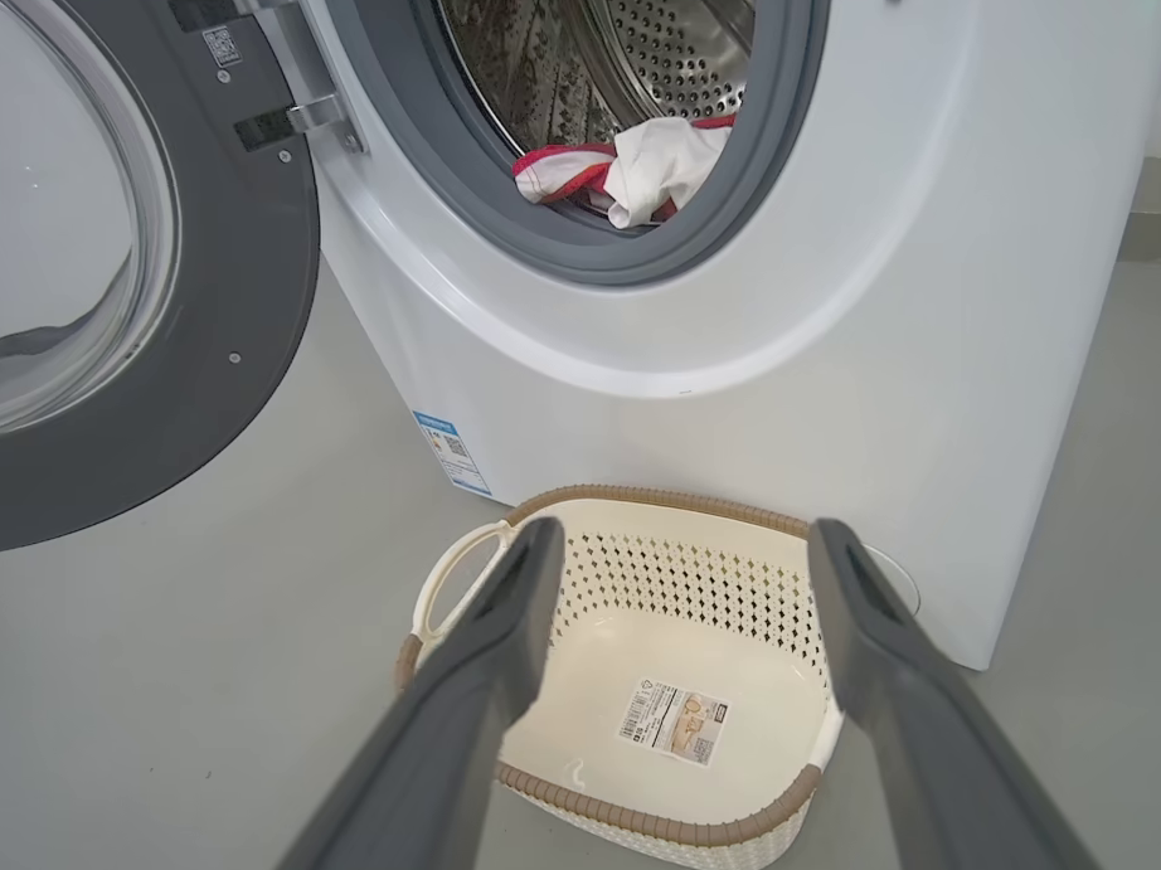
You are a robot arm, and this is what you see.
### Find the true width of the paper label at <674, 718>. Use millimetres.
Roughly 54 mm.

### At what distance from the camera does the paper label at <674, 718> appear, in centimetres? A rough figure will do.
I'd say 52 cm.

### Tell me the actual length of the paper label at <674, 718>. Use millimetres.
Roughly 83 mm.

